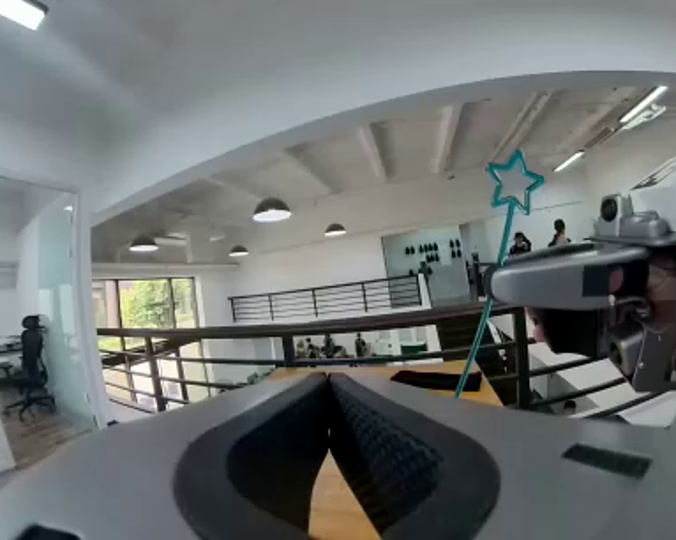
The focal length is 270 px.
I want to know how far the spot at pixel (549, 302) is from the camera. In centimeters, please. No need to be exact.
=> ~15 centimeters
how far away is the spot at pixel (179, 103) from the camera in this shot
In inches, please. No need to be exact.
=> ~65 inches
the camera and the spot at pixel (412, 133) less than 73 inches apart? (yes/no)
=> no
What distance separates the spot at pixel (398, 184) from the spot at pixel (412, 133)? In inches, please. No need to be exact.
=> ~90 inches
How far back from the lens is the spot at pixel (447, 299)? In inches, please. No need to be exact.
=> ~269 inches
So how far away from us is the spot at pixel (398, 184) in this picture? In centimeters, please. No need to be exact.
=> ~665 centimeters
